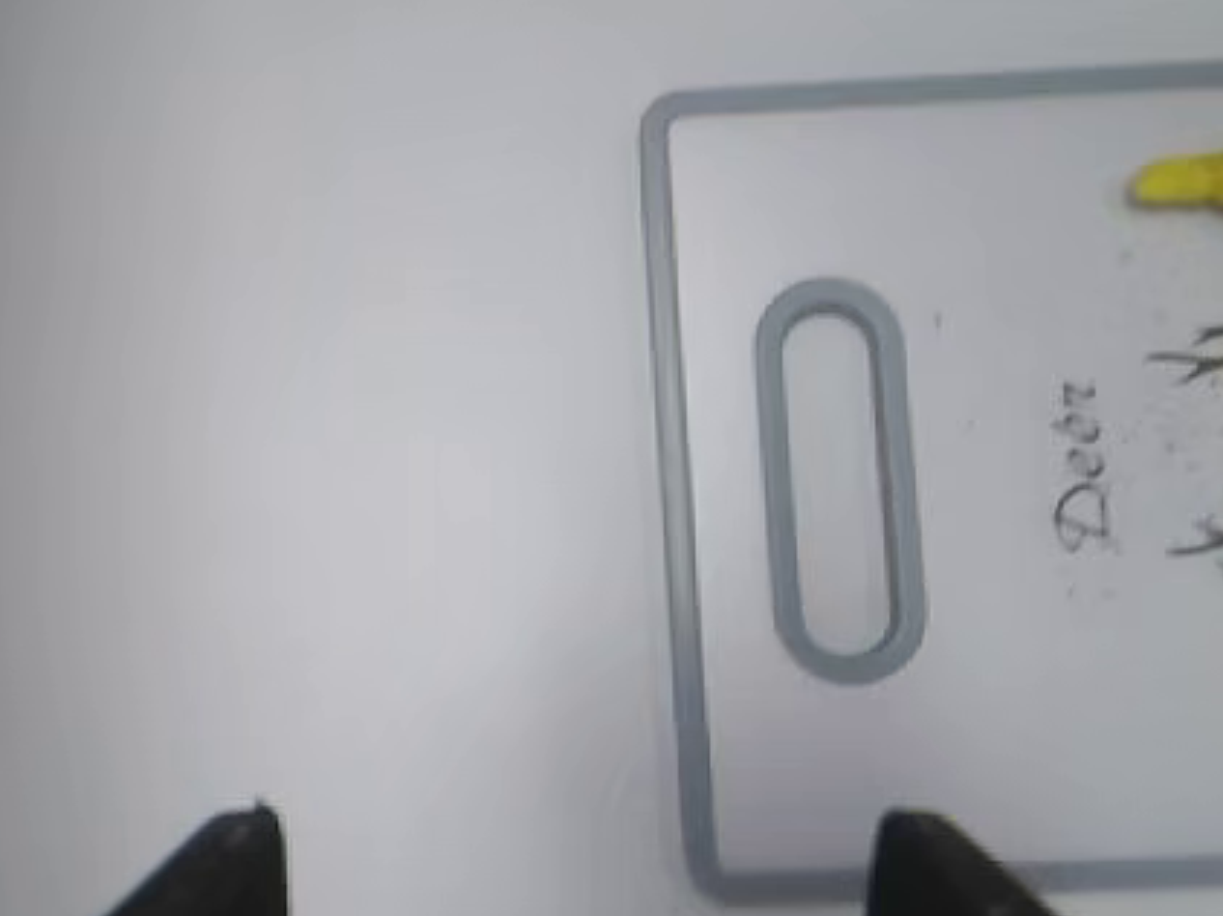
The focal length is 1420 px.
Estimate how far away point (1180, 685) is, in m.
0.379
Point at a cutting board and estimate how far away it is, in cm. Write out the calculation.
Position in the image: (966, 482)
Opposite edges: (1052, 74), (1084, 885)
Apparent span = √((1084 - 1052)² + (885 - 74)²) = 812 px
Physical span ≈ 21.9 cm
Depth = focal length · physical span / apparent span = 1420 · 21.9 / 812 = 38.3 cm
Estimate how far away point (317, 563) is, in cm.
39.4
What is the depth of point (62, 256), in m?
0.403
